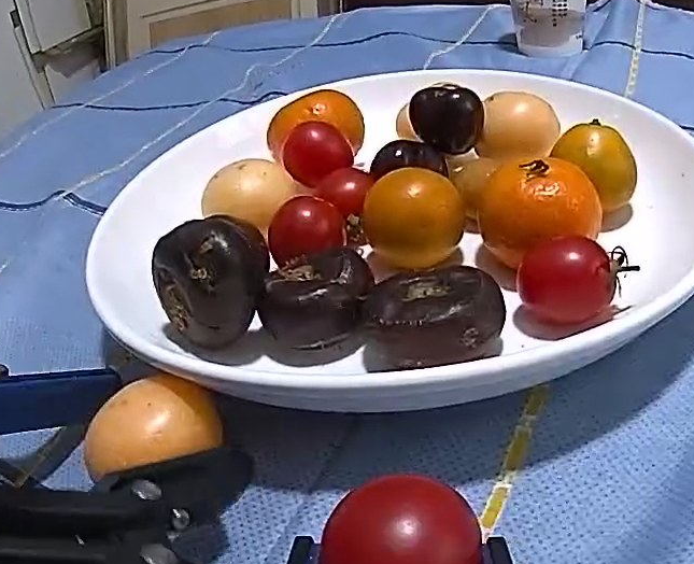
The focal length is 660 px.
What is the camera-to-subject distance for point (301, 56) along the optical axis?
584mm

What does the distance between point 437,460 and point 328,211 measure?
0.106 metres

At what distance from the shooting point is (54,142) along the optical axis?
1.687 ft

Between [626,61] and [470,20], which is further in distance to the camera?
[470,20]

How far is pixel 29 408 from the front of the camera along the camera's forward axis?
0.193 meters

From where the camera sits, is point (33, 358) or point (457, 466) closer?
point (457, 466)

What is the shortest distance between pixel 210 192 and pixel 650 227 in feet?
0.594

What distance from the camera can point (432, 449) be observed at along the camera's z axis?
7.39 inches

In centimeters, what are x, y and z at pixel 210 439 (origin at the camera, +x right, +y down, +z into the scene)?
(-4.0, 4.5, 18.8)

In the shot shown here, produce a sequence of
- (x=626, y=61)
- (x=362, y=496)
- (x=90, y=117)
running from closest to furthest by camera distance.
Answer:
(x=362, y=496) → (x=626, y=61) → (x=90, y=117)

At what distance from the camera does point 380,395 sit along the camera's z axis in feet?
0.535

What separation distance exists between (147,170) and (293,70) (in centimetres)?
26.7

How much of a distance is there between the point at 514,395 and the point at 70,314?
0.206 metres

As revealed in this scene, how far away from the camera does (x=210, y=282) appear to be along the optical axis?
0.202m

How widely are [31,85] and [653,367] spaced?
5.304 feet

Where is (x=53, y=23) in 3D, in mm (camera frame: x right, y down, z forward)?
(-738, -673, 1470)

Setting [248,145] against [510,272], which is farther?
[248,145]

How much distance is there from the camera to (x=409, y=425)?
0.643 feet

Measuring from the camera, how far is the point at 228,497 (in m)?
0.174

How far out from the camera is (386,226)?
236 mm

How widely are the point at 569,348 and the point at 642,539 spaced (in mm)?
53

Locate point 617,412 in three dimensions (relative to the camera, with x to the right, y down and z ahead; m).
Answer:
(0.082, 0.038, 0.186)

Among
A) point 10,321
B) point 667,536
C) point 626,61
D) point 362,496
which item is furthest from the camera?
point 626,61
